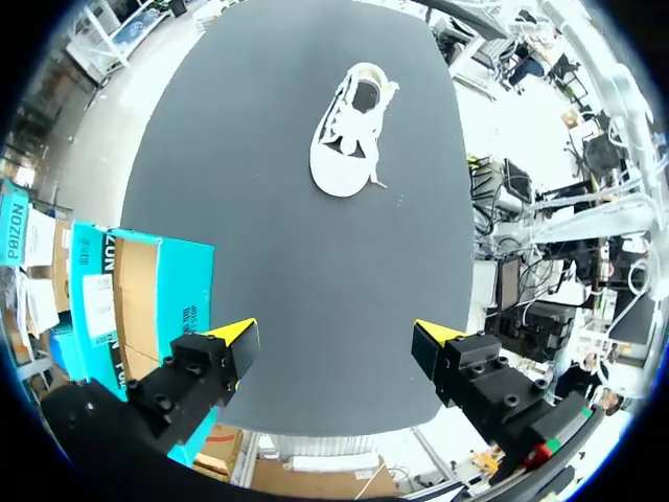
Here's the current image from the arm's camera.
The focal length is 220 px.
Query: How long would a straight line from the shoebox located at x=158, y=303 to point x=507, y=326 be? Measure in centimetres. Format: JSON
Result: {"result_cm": 152.8}
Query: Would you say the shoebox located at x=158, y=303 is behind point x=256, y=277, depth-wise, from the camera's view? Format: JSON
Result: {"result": false}
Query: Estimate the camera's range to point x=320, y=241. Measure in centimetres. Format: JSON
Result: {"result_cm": 32.7}
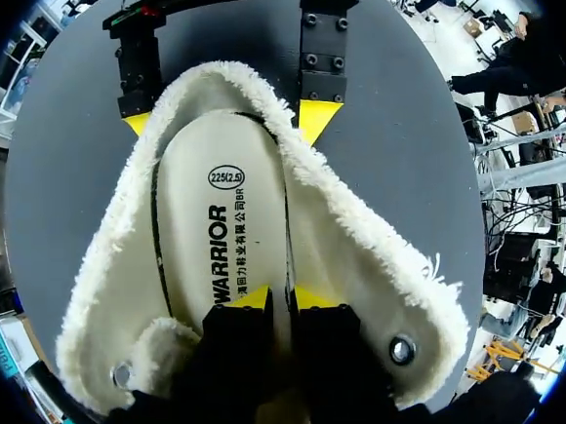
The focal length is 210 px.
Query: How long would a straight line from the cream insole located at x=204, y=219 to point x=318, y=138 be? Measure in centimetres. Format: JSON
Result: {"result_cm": 8.5}
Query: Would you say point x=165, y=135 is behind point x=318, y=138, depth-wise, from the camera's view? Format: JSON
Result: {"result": false}
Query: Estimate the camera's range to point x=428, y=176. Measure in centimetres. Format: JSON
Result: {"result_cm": 13.3}
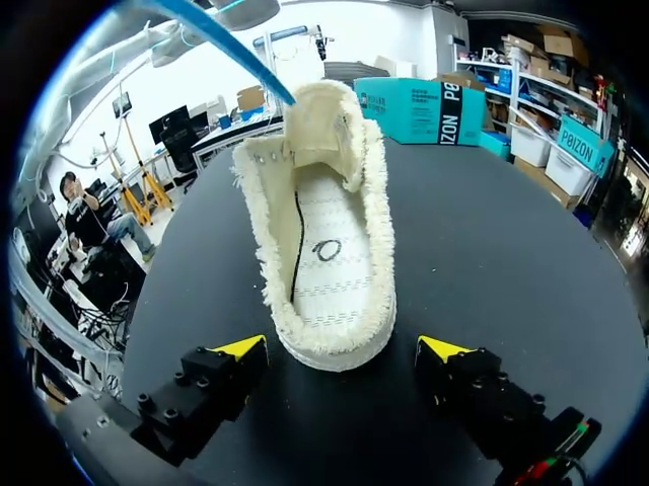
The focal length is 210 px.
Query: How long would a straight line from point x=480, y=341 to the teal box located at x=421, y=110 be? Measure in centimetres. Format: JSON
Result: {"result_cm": 40.6}
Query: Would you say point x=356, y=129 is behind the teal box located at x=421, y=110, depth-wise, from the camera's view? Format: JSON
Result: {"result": false}
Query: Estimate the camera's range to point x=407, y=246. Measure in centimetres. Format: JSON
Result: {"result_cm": 18.3}
